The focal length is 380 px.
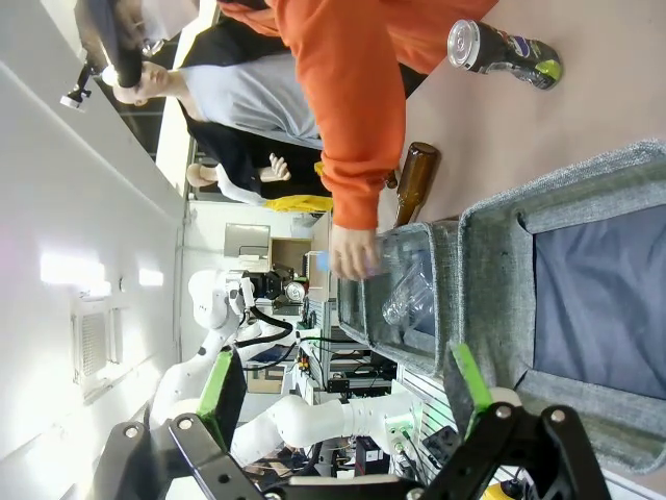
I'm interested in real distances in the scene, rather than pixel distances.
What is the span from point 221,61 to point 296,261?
6.250 ft

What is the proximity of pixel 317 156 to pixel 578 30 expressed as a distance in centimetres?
105.8

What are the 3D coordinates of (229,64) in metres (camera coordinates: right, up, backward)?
(-0.324, 0.598, -1.036)

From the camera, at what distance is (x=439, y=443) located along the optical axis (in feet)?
2.245

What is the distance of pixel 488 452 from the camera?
0.256 feet

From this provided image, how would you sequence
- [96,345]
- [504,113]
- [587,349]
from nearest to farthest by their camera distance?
1. [587,349]
2. [504,113]
3. [96,345]

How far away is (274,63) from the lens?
1.044m

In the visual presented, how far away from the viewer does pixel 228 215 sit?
5898 millimetres

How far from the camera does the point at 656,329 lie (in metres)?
0.228

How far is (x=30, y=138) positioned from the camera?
5.535ft

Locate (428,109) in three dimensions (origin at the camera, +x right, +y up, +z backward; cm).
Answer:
(18.9, 29.5, -70.3)

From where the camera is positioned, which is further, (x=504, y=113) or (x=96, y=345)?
(x=96, y=345)

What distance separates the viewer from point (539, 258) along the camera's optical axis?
39.0cm

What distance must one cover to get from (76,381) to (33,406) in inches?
24.48

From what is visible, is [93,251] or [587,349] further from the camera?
[93,251]

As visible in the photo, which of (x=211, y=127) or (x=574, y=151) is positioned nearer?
(x=574, y=151)

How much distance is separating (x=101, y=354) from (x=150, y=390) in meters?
1.435

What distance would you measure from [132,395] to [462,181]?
157.19 inches

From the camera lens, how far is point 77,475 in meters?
1.996

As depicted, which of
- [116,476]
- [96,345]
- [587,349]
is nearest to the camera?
[116,476]

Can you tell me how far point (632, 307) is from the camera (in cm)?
25.8

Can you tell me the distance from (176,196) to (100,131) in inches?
106.74

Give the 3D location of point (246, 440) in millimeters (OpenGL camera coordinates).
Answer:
(-240, -501, -930)
